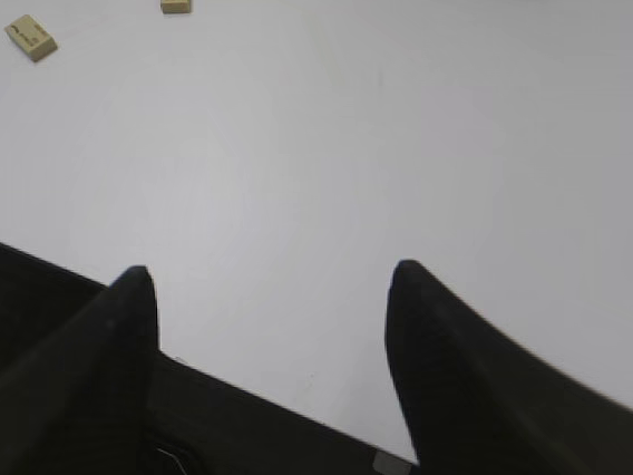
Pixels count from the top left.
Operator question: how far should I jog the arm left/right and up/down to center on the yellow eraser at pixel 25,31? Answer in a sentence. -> Move 176 mm to the left and 12 mm up.
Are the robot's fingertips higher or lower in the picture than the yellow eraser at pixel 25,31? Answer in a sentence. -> In the picture, the robot's fingertips appear lower than the yellow eraser at pixel 25,31.
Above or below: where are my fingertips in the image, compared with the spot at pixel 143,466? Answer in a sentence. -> In the image, the fingertips are above the spot at pixel 143,466.
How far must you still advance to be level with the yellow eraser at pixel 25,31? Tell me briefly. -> 317 mm more.
